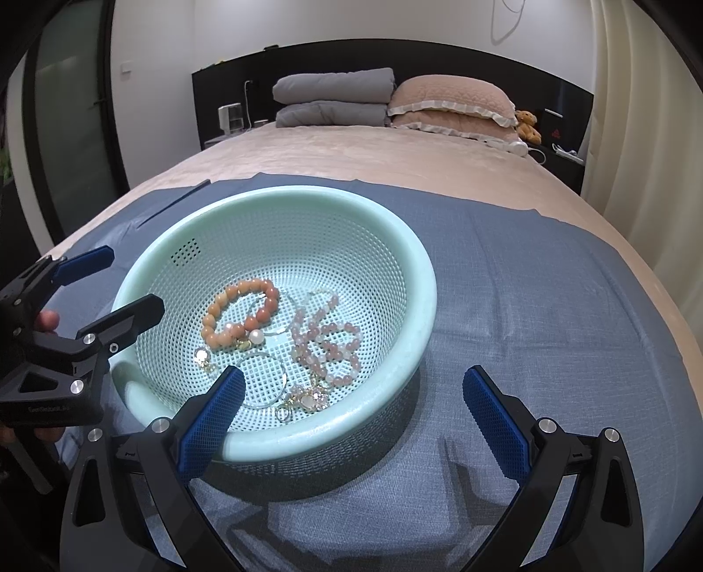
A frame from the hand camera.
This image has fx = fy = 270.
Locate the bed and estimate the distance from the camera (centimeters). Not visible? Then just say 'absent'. (x=374, y=154), 62.5 cm
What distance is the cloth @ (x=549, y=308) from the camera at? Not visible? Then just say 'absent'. Close to 21.9 cm.
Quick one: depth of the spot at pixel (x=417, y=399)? Close to 16.6 cm.
